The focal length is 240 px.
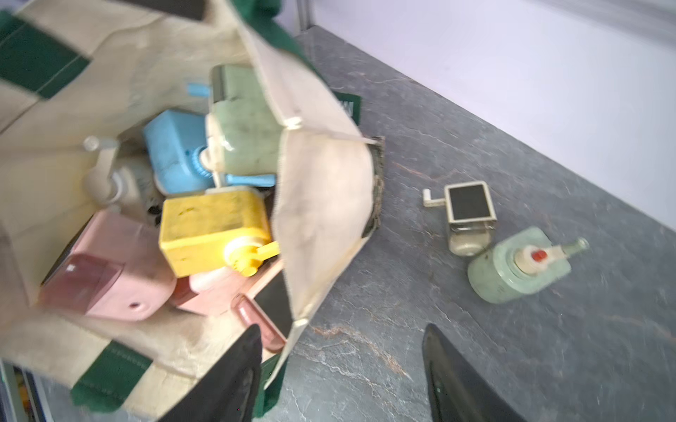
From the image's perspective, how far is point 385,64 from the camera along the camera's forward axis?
1.723ft

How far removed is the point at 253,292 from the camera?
20.6 centimetres

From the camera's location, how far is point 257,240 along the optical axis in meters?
0.212

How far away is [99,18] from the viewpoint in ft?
0.470

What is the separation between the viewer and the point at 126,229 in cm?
21.9

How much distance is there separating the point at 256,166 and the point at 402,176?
24.6cm

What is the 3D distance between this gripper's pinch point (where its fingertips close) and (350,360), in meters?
0.213

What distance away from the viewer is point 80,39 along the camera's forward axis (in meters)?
0.146

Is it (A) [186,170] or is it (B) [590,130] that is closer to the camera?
(A) [186,170]

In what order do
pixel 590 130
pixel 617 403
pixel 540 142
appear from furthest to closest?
pixel 540 142, pixel 590 130, pixel 617 403

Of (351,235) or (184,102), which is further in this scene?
(184,102)

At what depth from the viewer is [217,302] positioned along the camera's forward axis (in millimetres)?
261

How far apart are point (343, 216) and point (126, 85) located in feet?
0.670

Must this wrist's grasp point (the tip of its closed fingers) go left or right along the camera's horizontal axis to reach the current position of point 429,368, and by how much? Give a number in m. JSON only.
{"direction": "right", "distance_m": 0.033}

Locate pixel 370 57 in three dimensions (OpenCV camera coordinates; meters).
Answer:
(0.072, -0.315, 0.537)

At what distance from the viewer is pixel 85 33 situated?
146 millimetres

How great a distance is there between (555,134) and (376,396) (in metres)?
0.443

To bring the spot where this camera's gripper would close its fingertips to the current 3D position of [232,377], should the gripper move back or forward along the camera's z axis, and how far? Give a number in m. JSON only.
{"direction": "back", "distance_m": 0.024}

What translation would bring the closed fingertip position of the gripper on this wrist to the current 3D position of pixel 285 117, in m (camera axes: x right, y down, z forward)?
(-0.029, -0.095, 0.032)

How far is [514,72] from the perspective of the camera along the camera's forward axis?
37.6cm

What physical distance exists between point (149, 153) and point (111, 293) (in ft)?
0.532

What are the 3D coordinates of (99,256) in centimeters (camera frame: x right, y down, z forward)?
(-19.1, 3.7, 18.8)

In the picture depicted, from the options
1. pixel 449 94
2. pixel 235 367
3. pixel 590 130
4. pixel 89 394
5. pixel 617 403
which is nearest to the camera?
pixel 235 367

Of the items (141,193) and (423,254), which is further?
(423,254)

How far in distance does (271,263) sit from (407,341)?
18.6cm

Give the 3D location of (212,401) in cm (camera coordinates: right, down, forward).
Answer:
(-3.3, 4.7, 6.1)

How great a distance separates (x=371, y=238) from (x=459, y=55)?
1.140 ft
